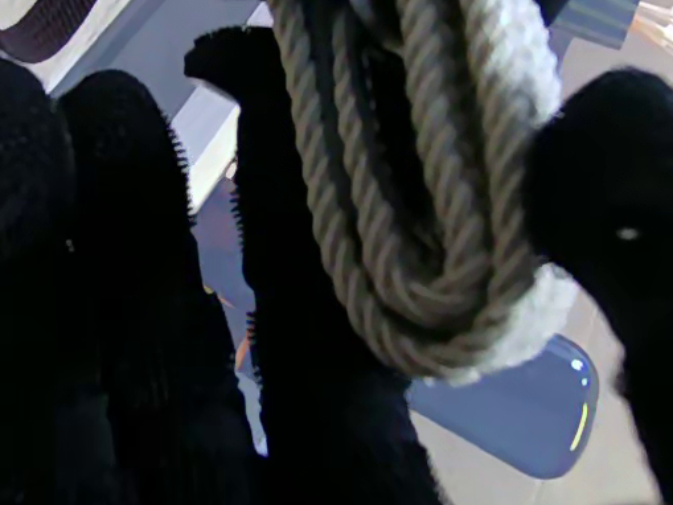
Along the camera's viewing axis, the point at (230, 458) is nine centimetres out.
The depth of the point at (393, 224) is eleven centimetres.
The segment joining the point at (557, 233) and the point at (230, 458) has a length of five centimetres.
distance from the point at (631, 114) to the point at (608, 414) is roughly forty centimetres
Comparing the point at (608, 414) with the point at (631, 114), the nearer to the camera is the point at (631, 114).
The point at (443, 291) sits ten centimetres from the camera.
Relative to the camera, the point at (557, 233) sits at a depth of eight centimetres.
